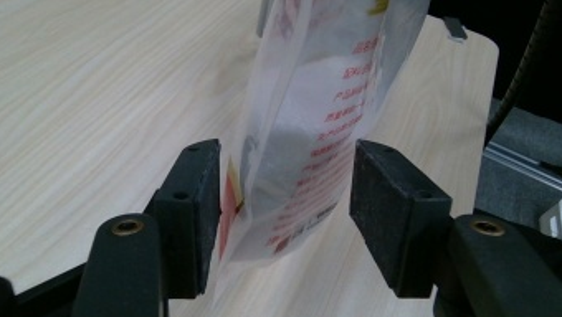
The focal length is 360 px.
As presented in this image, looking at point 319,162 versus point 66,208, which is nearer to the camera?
point 319,162

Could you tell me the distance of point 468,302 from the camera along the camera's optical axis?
0.074 meters

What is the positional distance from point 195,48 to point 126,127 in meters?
0.126

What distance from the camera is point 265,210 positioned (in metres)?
0.141

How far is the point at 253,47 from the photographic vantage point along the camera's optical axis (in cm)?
38.8

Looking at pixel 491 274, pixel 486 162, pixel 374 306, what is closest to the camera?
pixel 491 274

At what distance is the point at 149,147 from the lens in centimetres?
28.2

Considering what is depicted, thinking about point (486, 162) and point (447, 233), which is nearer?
point (447, 233)

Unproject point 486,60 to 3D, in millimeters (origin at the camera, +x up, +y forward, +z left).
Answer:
(119, 449, -249)

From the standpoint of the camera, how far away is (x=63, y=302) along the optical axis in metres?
0.067

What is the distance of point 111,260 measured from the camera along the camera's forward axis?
63mm

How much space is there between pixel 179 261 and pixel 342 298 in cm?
17.9

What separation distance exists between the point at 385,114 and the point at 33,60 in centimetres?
33.5

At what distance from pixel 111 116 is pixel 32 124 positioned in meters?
0.060

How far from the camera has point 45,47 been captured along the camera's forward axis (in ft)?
1.101

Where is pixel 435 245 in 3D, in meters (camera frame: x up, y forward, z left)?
(-0.020, 0.085, -0.036)

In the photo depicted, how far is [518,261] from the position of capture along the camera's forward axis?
0.216ft

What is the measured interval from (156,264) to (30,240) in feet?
0.701

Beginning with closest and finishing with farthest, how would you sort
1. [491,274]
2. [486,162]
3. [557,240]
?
[491,274] < [557,240] < [486,162]

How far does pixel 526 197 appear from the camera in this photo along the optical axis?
1.176 meters

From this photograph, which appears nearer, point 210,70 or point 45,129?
point 45,129

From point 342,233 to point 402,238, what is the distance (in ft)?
0.600

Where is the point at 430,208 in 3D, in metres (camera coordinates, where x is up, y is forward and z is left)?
(-0.011, 0.082, -0.033)
